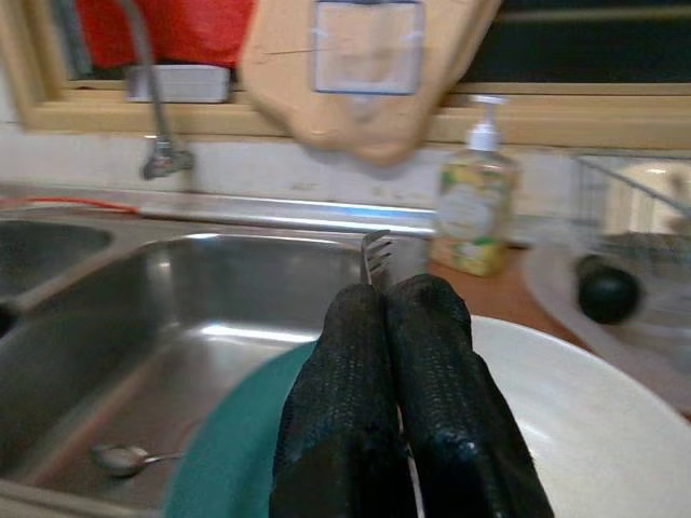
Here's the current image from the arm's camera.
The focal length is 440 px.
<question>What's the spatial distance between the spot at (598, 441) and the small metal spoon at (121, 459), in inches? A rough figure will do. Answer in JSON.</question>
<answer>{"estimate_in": 16}</answer>
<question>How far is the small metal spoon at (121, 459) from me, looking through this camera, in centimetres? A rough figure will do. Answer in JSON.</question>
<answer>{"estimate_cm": 42}</answer>
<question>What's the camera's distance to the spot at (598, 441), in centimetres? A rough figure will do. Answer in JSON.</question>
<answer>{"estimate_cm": 19}</answer>
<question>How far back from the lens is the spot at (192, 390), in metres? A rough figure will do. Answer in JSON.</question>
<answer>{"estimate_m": 0.51}</answer>
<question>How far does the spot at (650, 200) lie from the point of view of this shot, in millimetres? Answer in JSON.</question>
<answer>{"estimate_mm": 408}</answer>
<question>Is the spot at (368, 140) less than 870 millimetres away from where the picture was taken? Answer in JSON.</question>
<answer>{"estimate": true}</answer>
